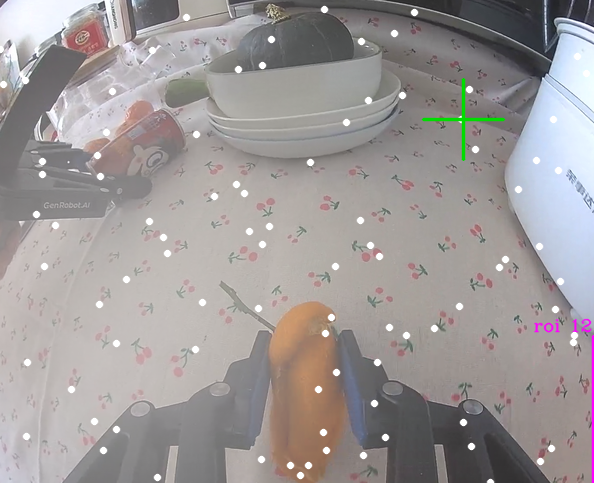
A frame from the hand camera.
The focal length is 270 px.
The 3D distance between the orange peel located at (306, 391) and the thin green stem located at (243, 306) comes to 6.7 cm.
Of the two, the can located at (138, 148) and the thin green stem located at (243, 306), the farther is the can.
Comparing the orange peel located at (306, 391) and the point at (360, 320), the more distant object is the point at (360, 320).
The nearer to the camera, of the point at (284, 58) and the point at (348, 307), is the point at (348, 307).
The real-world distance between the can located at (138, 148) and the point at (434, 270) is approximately 24.6 cm.
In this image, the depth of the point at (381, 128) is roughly 19.1 cm.
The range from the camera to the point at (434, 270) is 14.5 cm.
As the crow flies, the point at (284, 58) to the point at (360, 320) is 18.4 cm.
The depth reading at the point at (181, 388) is 11.7 cm.
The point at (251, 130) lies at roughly 17.8 cm from the camera.
